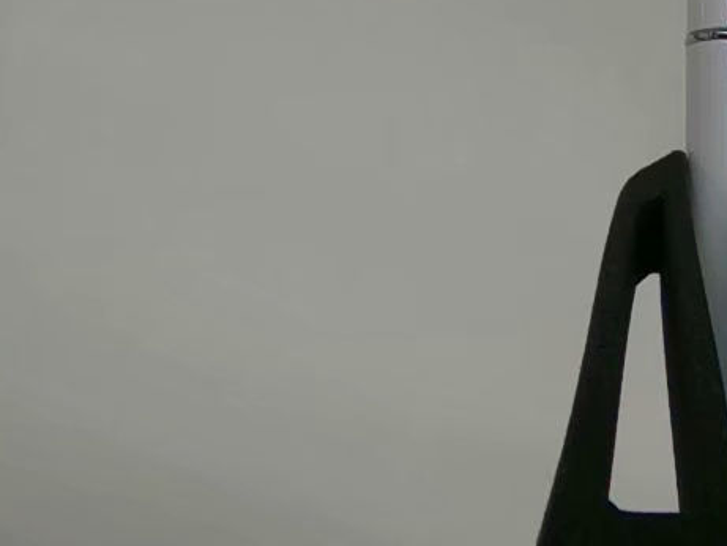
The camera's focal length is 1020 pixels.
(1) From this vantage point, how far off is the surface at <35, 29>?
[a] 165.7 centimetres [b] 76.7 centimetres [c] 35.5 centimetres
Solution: c
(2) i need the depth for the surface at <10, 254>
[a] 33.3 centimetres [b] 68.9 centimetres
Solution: a
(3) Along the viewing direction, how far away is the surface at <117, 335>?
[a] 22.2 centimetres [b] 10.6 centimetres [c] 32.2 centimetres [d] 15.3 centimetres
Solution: c
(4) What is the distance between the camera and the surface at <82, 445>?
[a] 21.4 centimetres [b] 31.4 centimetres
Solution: b
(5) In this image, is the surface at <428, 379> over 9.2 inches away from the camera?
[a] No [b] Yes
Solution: b
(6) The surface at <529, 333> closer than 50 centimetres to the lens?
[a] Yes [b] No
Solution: a
